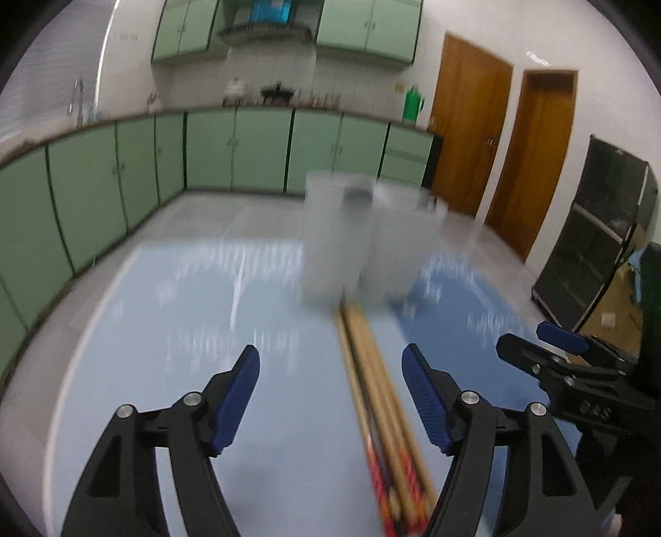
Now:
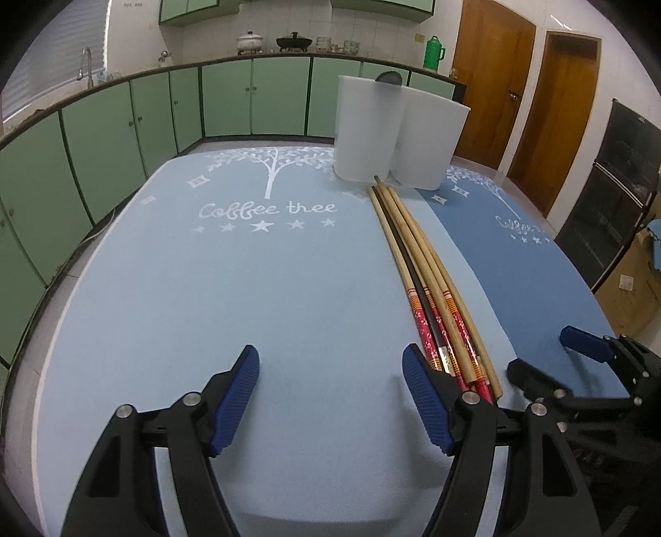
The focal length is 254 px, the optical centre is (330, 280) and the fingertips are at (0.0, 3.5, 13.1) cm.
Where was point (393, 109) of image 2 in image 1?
[361, 227]
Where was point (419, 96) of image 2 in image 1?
[389, 208]
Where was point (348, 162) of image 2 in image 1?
[315, 277]
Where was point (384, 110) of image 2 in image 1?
[353, 228]
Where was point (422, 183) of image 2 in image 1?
[393, 288]
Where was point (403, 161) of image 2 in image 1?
[374, 265]
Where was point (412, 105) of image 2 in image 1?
[382, 219]
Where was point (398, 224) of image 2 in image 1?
[361, 361]
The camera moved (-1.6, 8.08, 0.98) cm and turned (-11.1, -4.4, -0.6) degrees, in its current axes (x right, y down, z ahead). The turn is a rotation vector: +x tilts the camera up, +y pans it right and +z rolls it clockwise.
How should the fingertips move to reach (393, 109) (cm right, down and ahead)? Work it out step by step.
Match in image 1: (361, 227)
Lens distortion: too large to triangulate
Depth by eye ≈ 21.4 cm
Right of the camera ≈ 6.5 cm
Down from the camera ≈ -17.8 cm
Offset = (right, down, depth) - fingertips = (6.5, -17.8, 21.4) - (0.0, 3.5, 13.1) = (6.5, -21.3, 8.3) cm
Between the fingers? no
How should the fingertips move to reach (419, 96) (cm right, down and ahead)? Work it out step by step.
Match in image 1: (389, 208)
Lens distortion: too large to triangulate
Depth by eye ≈ 20.0 cm
Right of the camera ≈ 9.3 cm
Down from the camera ≈ -19.2 cm
Offset = (right, down, depth) - fingertips = (9.3, -19.2, 20.0) - (0.0, 3.5, 13.1) = (9.3, -22.7, 6.9) cm
Between the fingers? no
